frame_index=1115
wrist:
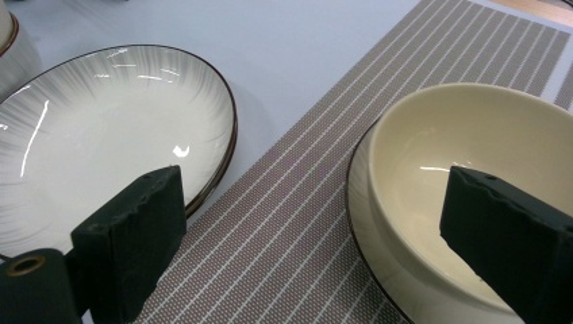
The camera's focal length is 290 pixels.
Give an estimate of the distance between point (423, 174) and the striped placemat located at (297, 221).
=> 93 mm
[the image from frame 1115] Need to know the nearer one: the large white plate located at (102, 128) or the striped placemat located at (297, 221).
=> The striped placemat
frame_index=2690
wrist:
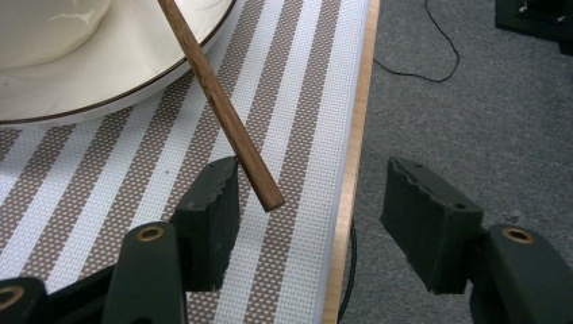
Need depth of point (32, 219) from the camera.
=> 123 mm
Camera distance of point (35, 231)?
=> 121 mm
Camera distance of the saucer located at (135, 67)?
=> 145 mm
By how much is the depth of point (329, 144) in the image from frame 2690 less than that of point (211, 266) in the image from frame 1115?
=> 46 mm
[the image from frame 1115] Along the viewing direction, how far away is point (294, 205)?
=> 209 mm
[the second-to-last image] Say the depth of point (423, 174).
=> 204 mm
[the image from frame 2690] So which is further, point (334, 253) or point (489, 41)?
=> Point (489, 41)
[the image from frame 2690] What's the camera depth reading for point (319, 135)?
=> 145 mm
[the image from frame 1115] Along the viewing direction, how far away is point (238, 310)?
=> 174 mm
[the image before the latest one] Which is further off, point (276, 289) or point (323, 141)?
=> Point (323, 141)
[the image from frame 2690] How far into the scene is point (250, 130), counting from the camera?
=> 144 mm
